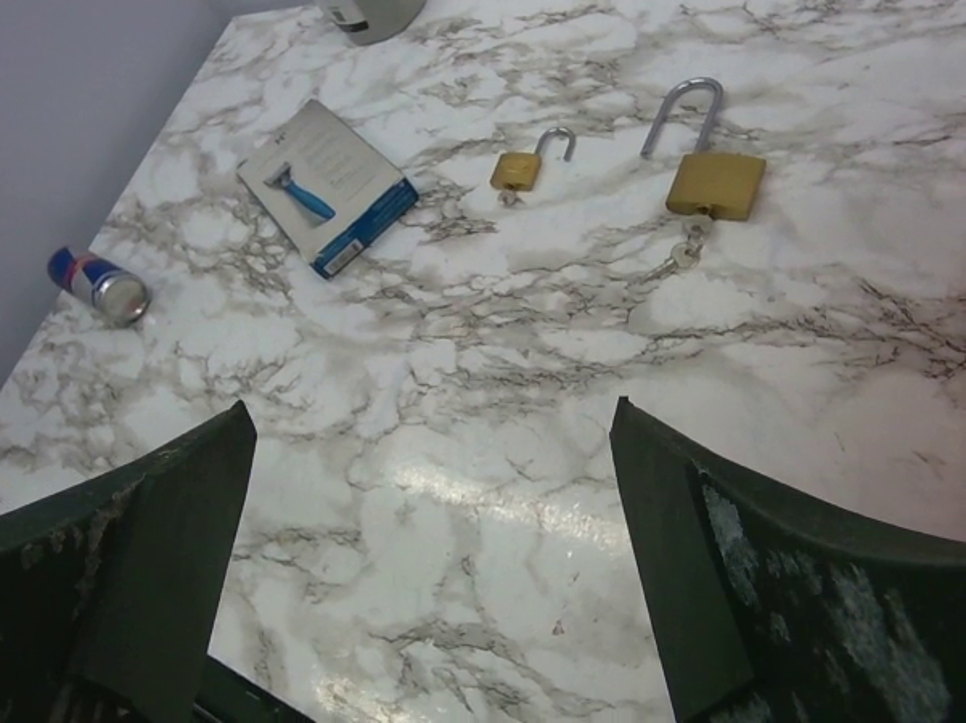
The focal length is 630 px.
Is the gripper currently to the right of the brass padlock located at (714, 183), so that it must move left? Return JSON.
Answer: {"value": false}
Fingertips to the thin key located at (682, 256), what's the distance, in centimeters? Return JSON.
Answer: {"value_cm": 34.4}
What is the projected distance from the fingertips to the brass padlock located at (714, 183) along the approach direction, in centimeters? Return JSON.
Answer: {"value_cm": 28.4}
